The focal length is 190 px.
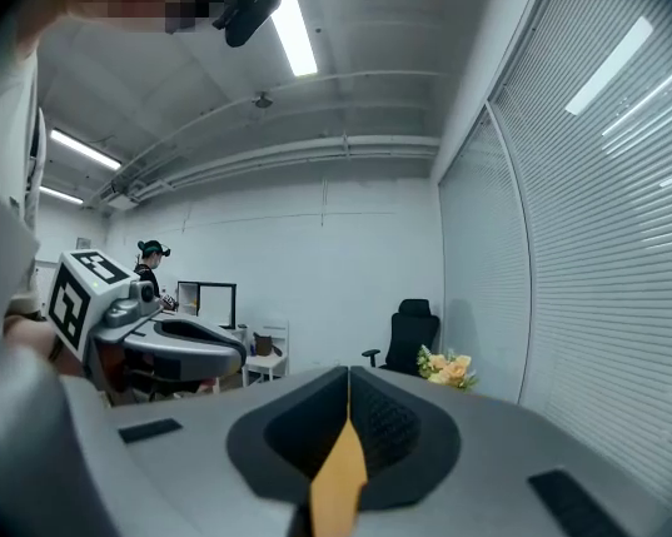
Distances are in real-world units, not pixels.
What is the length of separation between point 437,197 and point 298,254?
174.5cm

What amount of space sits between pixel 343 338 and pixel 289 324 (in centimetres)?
67.2

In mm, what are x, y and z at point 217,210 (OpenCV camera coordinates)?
(-1862, -904, 2646)

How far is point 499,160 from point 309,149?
6.010 feet

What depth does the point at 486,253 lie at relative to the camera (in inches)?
39.34

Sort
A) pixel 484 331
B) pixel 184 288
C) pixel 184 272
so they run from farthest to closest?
pixel 184 272
pixel 184 288
pixel 484 331

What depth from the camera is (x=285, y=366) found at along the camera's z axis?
7.044ft

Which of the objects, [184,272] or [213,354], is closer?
[213,354]

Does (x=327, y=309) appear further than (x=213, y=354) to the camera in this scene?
Yes

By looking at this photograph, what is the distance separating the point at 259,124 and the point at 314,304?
271.7 cm

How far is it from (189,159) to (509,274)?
4513mm

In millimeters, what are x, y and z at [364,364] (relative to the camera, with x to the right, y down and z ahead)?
(325, 1112, 2009)

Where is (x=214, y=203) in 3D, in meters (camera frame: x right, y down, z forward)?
(-1.948, -1.046, 2.681)

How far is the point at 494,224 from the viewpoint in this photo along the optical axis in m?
0.895

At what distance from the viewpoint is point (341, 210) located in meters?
2.267

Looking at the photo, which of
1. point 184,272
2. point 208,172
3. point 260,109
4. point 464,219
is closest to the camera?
point 464,219

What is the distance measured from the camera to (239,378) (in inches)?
82.25

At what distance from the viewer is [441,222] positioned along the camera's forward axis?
1.783 metres

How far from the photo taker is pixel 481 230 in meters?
1.053

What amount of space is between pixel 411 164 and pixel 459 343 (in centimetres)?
216.9

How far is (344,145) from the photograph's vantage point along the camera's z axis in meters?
1.784

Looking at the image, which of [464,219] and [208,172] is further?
[208,172]

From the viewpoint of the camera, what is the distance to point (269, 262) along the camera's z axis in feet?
7.711
